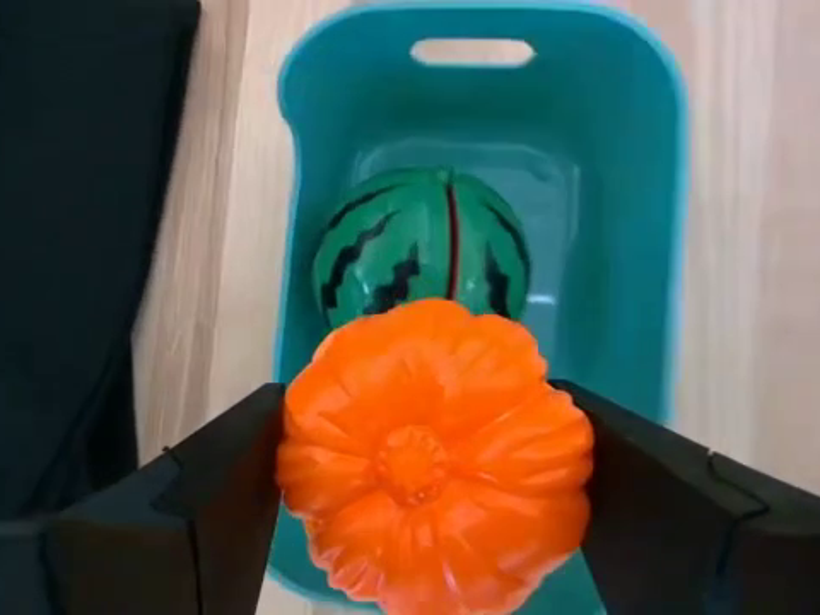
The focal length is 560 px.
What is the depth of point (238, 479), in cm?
7.2
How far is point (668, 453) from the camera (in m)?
0.073
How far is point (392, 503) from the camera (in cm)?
7.7
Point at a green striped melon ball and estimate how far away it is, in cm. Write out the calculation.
Position in the image: (422, 236)
Endpoints: (318, 251), (525, 239)
Span in pixels = sqrt((525 - 318)^2 + (251 - 239)^2) = 207 px
Actual span: about 5.4 cm
Depth = focal length * actual span / span in pixels = 560 * 5.4 / 207 = 14.6 cm
